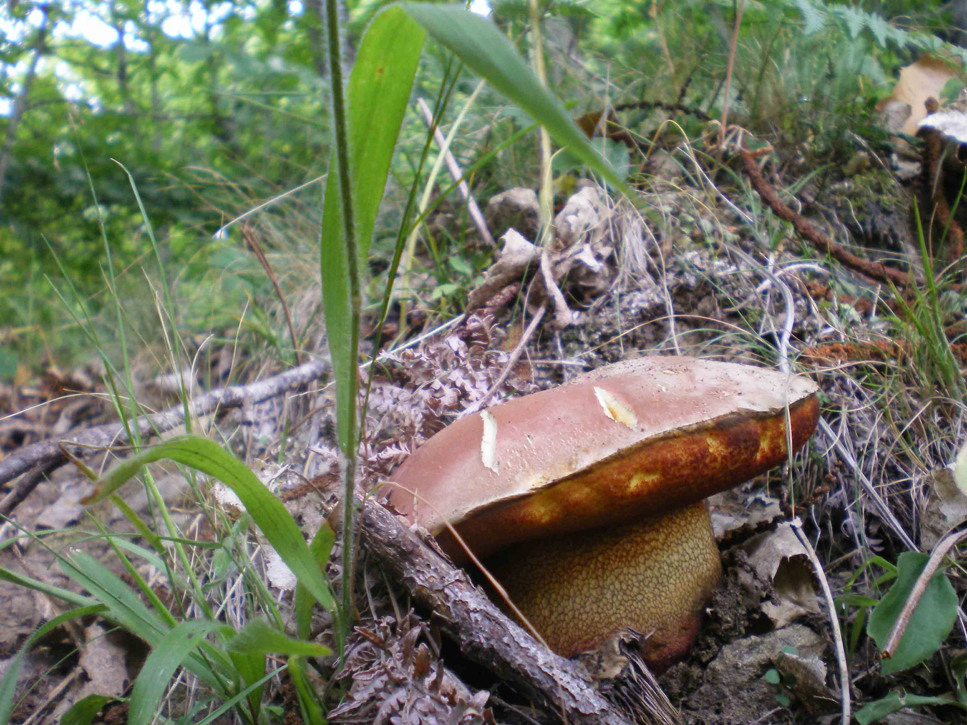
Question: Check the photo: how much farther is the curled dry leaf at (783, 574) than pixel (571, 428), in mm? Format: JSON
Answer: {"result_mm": 43}

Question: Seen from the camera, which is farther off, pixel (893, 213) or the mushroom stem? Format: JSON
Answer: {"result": "pixel (893, 213)"}

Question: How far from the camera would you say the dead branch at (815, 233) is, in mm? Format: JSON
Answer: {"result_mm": 337}

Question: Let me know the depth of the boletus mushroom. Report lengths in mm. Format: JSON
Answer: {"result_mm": 187}

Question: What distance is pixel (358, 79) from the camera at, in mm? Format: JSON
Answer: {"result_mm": 136}

